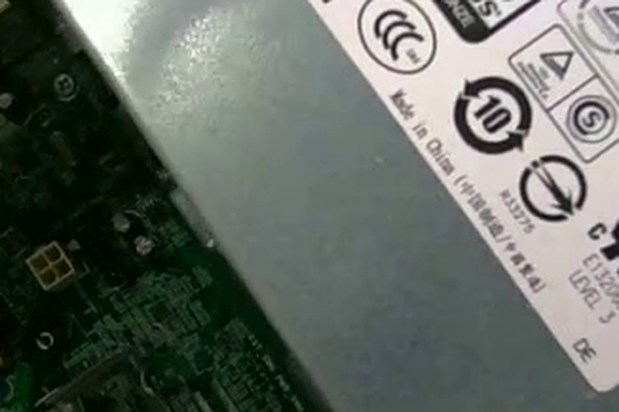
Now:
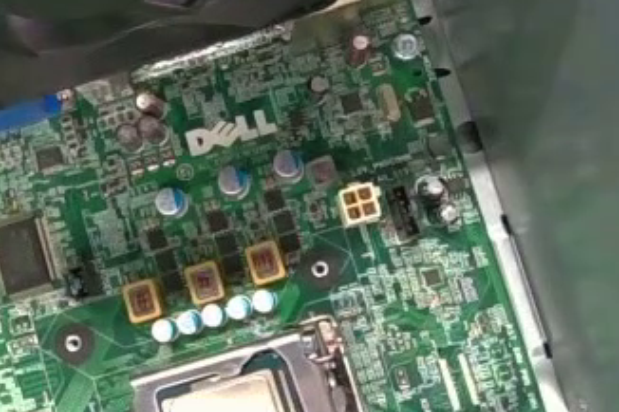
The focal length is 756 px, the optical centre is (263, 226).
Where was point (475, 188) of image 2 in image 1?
[178, 208]
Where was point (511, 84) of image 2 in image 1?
hidden
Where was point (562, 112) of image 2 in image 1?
hidden
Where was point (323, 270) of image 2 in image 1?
[49, 340]
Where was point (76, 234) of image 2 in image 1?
out of view
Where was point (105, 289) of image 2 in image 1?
out of view
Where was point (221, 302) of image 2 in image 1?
out of view
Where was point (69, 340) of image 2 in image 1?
out of view
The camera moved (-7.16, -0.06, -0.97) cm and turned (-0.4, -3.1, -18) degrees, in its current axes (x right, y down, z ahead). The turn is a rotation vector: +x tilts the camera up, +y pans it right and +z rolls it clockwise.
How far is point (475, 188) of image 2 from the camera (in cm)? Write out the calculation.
Match in image 1: (178, 208)
Lens distortion: small
With the camera's turn undone = (178, 208) rotated by (0.4, 3.1, 18) degrees = (229, 184)
Shift in x = 229 - 475 = -246 px
Pixels from centre = 229 - 263 = -34 px
Depth = (focal length * move right - pixels from centre * move ahead) / shift = (756 * (-7.16) - (-34) * (-0.97)) / (-246) = (-5412.96 - 32.98) / (-246) = -5445.94 / (-246) = 22.1 cm
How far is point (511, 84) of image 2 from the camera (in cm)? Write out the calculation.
Match in image 1: hidden, so can't triangulate
Depth ≈ 18.9 cm
